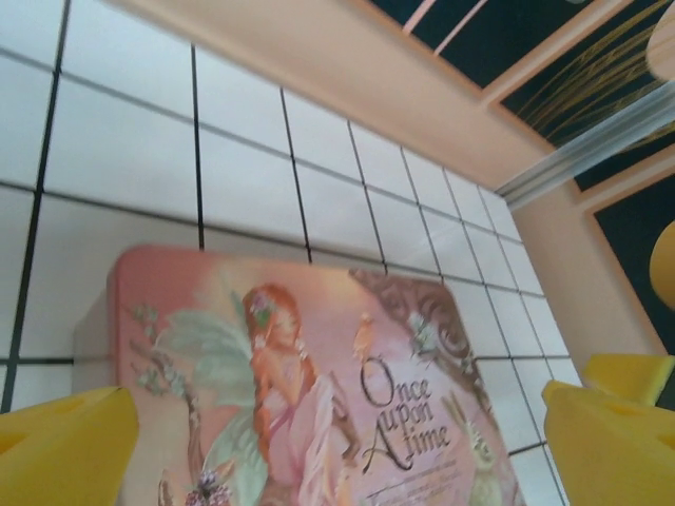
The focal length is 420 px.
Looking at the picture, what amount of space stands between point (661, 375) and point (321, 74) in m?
0.44

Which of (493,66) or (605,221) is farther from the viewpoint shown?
(605,221)

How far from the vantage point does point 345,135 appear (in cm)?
50.0

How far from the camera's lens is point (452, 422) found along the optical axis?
10.12 inches

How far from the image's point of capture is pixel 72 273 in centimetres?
23.4

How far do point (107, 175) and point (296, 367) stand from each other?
18.6 centimetres

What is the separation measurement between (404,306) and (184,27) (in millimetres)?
337

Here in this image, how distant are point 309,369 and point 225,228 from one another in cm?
15.6

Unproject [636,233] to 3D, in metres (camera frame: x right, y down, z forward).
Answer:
(0.477, -0.035, 0.655)

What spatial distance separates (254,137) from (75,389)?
0.857ft

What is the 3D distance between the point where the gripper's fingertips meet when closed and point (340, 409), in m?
0.12

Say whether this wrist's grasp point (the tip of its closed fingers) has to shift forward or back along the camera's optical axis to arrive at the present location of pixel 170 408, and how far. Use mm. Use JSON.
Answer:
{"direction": "forward", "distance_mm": 60}

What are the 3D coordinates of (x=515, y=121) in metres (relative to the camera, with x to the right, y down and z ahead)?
(0.279, -0.207, 0.643)

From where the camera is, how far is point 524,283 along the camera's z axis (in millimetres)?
657

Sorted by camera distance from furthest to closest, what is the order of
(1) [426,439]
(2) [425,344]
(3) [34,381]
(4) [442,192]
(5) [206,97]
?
(4) [442,192] > (5) [206,97] > (2) [425,344] > (1) [426,439] > (3) [34,381]

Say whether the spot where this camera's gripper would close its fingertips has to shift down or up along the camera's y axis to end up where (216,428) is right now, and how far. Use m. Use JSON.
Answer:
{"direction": "down", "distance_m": 0.033}

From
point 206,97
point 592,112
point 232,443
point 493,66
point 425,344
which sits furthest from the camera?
point 592,112

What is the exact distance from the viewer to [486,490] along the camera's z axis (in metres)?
0.25

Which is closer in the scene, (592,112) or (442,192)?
(442,192)

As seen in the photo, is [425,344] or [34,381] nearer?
[34,381]

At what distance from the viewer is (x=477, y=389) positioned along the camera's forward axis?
290 mm

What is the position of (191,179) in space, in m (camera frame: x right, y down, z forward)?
(-0.110, -0.058, 0.319)

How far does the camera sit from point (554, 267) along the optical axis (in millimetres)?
735

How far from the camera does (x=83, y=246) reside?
245 millimetres

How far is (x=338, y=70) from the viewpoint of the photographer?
0.49 m

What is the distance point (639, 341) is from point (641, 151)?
0.990ft

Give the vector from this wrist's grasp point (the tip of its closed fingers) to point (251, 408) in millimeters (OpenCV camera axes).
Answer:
(-37, 30, 81)
